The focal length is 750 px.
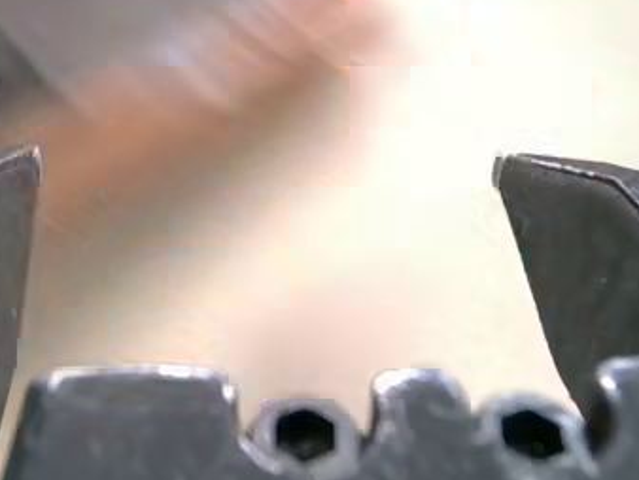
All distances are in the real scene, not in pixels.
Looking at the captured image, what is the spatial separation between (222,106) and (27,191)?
0.311 ft

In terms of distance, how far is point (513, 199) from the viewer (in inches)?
4.15

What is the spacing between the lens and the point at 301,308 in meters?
0.162

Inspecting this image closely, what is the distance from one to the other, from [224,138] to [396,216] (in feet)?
0.145

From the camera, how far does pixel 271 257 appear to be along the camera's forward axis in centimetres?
16.7

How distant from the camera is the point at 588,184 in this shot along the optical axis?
3.39 inches

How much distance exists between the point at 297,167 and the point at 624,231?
0.106 meters

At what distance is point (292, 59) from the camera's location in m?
0.189

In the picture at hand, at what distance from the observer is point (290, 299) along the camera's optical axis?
16.3 cm

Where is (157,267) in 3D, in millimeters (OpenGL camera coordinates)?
(-36, -6, -163)

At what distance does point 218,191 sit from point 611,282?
106 mm

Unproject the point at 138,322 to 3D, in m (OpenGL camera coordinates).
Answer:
(-0.038, -0.017, -0.158)

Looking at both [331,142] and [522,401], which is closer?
[522,401]

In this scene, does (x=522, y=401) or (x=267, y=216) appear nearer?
(x=522, y=401)

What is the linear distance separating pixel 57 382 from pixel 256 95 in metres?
0.139

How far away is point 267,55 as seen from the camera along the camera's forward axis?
189mm

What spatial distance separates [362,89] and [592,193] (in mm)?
110

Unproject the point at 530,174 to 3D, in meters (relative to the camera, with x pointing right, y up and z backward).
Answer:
(0.027, 0.009, -0.100)

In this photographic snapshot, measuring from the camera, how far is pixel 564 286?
92mm

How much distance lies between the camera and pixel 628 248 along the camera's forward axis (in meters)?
0.079

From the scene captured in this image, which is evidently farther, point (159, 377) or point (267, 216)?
point (267, 216)
